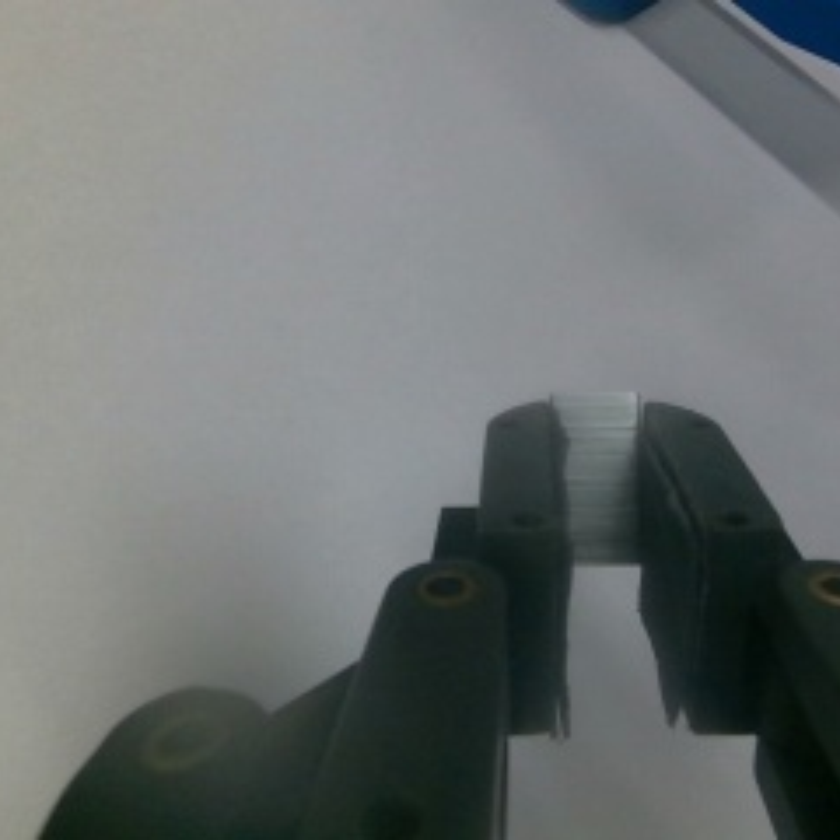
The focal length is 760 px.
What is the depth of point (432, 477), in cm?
16.0
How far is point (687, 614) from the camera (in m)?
0.07
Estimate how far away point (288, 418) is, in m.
0.17
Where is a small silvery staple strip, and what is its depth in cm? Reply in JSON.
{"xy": [600, 477], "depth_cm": 9.1}
